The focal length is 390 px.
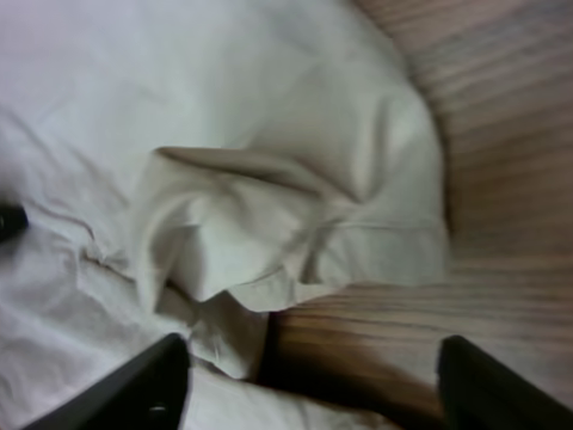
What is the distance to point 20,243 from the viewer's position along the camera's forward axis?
36.3 cm

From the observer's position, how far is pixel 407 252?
19.2 centimetres

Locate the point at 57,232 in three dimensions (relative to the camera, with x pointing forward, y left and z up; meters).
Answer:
(0.337, 0.191, -0.014)

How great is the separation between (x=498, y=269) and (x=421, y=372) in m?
0.077

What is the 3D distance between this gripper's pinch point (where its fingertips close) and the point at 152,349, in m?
0.037

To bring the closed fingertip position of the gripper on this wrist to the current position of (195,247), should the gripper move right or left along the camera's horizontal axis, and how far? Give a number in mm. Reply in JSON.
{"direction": "left", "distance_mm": 37}

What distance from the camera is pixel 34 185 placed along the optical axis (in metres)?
0.338

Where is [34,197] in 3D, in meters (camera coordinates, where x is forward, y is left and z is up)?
(0.341, 0.213, 0.015)

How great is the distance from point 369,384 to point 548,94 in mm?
188

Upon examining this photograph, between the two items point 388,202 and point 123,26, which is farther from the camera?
point 123,26

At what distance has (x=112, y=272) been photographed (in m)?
0.319

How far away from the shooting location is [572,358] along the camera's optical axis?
18.3 cm

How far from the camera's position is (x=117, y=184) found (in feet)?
0.965

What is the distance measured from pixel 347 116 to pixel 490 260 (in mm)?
103

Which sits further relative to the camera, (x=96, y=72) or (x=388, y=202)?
(x=96, y=72)

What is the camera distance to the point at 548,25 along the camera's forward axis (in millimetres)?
159

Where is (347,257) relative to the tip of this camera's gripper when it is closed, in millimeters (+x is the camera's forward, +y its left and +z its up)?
(98, -25, 13)

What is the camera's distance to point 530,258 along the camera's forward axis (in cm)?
18.2

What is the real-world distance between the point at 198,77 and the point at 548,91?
191mm

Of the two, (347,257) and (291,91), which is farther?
(291,91)

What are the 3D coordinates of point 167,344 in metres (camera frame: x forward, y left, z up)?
(0.086, 0.026, -0.028)

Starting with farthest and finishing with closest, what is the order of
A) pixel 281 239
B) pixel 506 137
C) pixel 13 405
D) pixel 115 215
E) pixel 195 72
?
pixel 13 405 > pixel 115 215 > pixel 195 72 > pixel 506 137 > pixel 281 239

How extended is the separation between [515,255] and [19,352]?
457mm

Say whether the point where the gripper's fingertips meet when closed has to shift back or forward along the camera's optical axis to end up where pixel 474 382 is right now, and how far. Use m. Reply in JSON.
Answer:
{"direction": "back", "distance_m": 0.023}

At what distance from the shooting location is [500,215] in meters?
0.184

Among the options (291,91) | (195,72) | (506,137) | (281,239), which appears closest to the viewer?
(281,239)

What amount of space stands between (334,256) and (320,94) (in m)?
0.087
